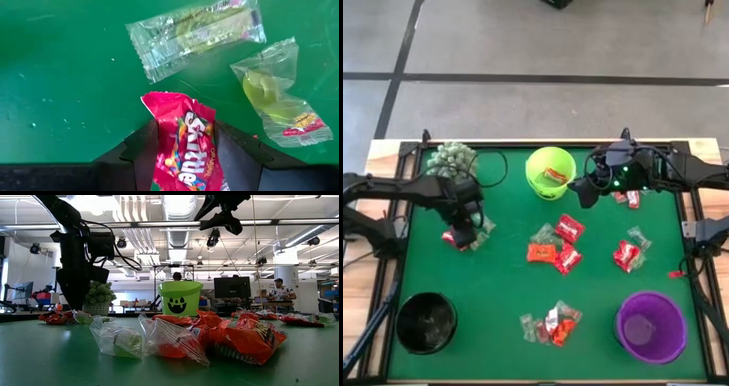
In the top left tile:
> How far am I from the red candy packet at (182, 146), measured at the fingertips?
1.4 cm
